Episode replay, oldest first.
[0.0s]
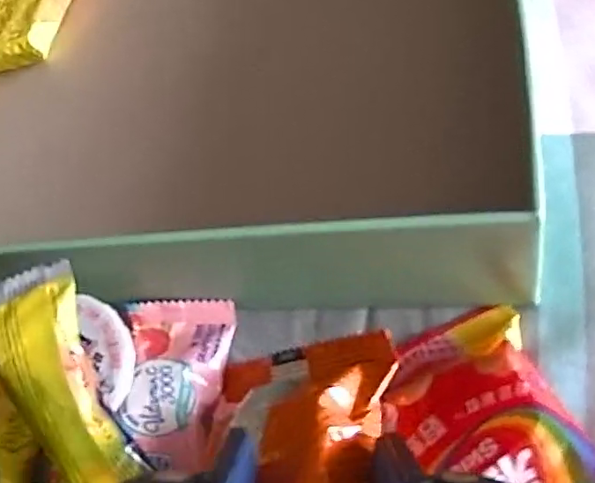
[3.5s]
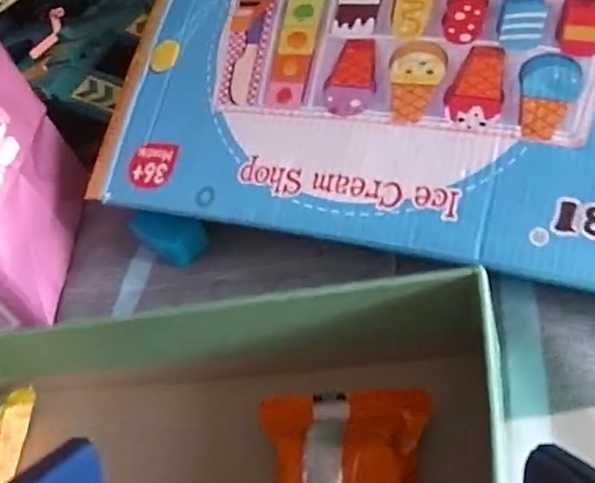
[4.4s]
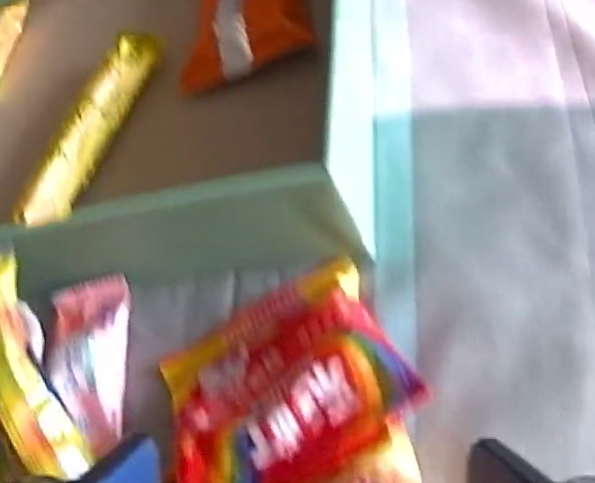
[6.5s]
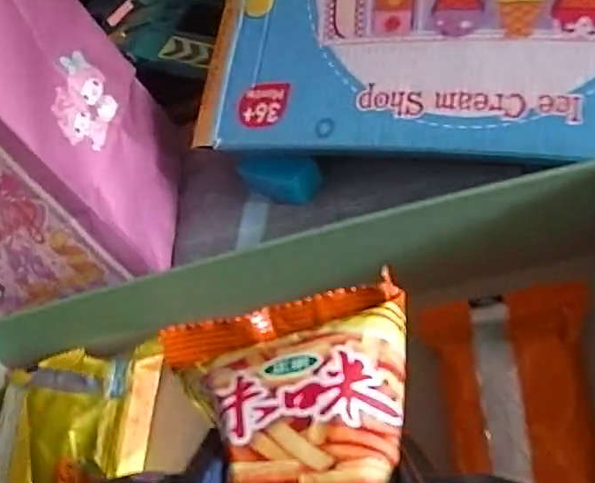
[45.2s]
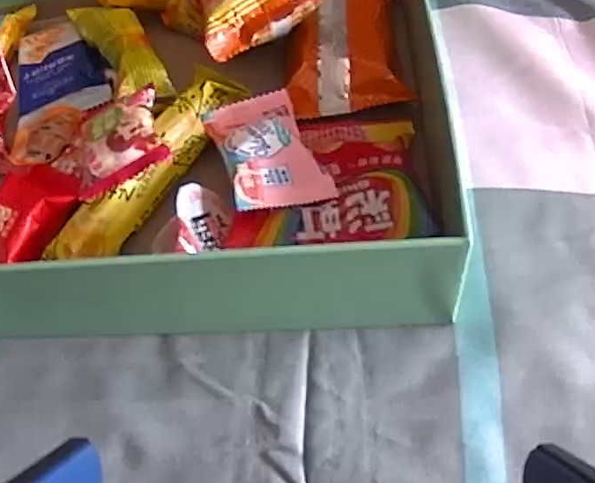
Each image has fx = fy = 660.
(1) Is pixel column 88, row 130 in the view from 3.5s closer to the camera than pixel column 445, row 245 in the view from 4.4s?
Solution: No.
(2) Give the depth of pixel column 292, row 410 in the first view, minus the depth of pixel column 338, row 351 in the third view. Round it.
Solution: -6 centimeters.
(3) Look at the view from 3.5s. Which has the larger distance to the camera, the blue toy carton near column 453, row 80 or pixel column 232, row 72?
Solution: Pixel column 232, row 72.
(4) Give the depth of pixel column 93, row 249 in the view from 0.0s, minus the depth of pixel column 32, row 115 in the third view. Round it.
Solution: -16 centimeters.
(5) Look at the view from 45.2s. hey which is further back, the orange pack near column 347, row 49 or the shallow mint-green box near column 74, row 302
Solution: The orange pack.
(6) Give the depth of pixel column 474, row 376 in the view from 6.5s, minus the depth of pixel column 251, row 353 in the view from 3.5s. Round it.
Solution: -5 centimeters.
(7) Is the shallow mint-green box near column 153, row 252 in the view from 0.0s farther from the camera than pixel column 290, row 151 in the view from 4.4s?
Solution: No.
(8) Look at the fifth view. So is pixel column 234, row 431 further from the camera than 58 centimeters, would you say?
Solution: No.
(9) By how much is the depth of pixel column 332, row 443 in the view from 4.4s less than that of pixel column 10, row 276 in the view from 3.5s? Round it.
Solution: 17 centimeters.
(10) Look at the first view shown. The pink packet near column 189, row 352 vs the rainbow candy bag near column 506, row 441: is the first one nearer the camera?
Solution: No.
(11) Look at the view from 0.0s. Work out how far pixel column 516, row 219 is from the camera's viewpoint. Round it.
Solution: 15 centimeters.
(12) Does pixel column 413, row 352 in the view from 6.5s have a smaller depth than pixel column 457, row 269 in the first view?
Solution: No.
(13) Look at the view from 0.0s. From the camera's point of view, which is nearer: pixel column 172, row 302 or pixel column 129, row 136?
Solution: Pixel column 172, row 302.
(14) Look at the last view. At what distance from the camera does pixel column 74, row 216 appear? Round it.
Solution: 27 centimeters.
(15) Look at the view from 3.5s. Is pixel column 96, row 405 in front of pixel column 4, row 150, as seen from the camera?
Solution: Yes.
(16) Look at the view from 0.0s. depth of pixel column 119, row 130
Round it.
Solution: 29 centimeters.
